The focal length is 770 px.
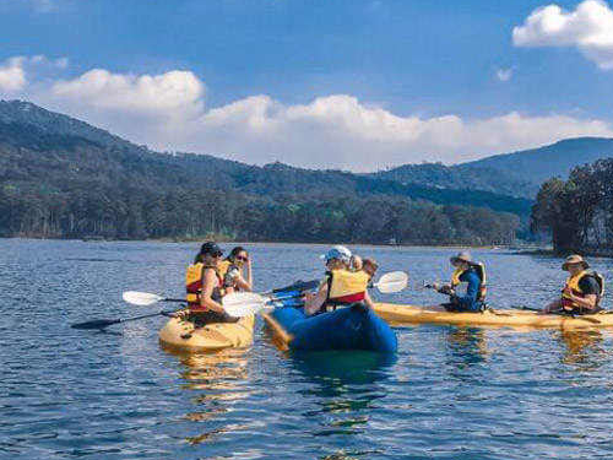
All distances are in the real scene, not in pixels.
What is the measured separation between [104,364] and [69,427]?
16.2ft

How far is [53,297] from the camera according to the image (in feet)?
103

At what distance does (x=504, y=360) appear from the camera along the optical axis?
50.5 feet

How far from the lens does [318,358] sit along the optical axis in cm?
1534

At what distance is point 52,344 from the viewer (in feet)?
58.9

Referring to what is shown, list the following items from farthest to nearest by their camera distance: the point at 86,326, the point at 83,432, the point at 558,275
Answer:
the point at 558,275, the point at 86,326, the point at 83,432

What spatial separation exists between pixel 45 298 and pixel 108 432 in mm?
22239

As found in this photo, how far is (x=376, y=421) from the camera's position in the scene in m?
10.3

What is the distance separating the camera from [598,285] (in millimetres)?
19932

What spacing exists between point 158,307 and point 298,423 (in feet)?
60.4

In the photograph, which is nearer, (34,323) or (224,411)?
(224,411)

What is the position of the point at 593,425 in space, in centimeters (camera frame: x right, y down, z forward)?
(386, 262, 999)

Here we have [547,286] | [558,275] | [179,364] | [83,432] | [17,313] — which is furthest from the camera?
[558,275]

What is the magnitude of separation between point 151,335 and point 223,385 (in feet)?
23.0

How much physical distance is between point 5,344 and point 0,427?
27.3 feet

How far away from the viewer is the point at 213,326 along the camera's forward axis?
1631 centimetres

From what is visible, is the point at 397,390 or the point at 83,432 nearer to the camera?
the point at 83,432

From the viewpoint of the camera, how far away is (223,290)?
59.2 ft

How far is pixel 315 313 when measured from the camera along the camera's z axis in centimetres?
1640

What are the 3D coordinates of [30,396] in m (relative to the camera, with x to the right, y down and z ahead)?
(-4.23, 2.57, 12.04)

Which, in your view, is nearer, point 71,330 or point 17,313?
point 71,330

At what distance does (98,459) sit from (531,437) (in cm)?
517

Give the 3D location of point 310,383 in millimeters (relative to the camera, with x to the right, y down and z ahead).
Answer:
(75, 2613, 13013)
